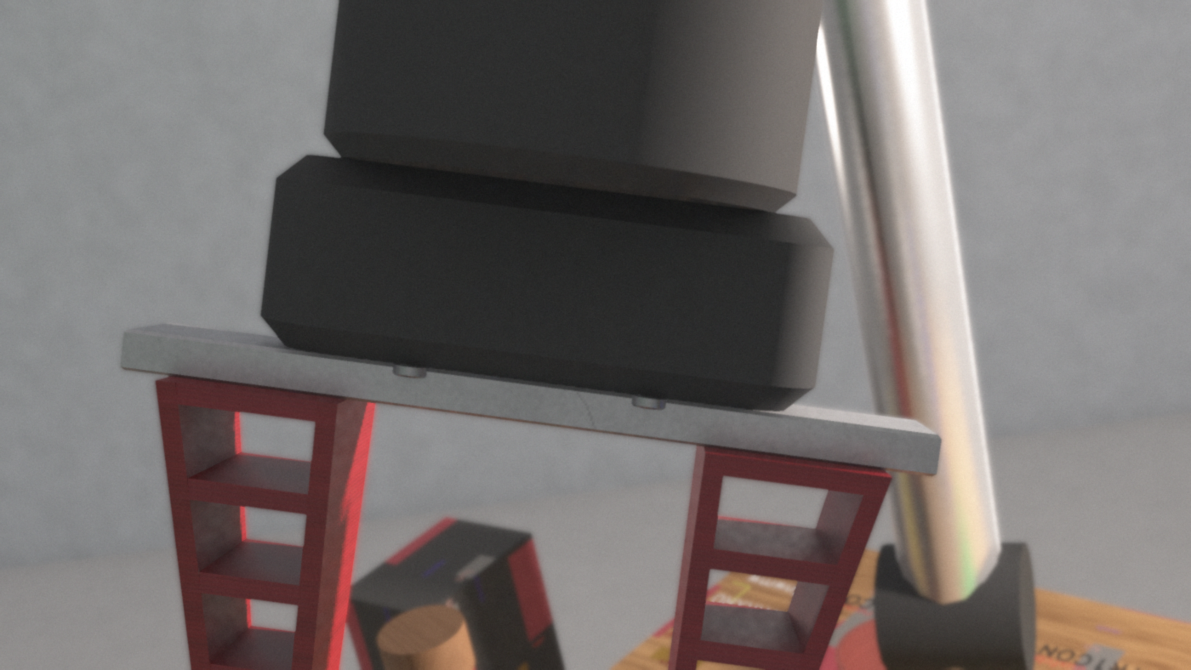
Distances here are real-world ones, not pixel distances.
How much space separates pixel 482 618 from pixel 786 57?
649 millimetres

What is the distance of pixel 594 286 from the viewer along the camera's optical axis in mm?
209

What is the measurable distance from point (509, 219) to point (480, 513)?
297.2 centimetres

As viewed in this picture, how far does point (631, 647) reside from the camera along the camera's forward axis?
2.554m

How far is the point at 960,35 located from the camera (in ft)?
8.894

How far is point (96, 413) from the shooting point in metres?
3.203

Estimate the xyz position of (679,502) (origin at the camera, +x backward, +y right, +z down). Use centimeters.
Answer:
(-301.0, 16.7, 33.4)

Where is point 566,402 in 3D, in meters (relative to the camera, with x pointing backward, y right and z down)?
(-0.213, -0.004, 0.010)

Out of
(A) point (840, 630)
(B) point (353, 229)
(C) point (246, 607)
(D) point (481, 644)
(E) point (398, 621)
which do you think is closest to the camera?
(B) point (353, 229)

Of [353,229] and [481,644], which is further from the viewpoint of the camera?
[481,644]

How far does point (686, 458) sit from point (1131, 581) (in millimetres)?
951

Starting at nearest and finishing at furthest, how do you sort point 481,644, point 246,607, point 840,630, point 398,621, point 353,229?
point 353,229 → point 246,607 → point 398,621 → point 481,644 → point 840,630

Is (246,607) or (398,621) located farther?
(398,621)

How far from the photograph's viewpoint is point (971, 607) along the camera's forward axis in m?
0.650

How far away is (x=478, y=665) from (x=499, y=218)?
2.093ft

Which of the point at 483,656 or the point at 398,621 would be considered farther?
the point at 483,656

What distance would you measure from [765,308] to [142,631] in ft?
9.729

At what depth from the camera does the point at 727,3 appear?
0.627ft

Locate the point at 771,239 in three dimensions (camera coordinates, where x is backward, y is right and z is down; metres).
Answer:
(-0.208, 0.024, -0.013)

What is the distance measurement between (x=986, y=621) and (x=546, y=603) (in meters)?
0.288

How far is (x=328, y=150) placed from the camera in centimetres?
292.8

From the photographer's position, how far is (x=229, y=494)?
21.2 centimetres

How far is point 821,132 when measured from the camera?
2.804 m
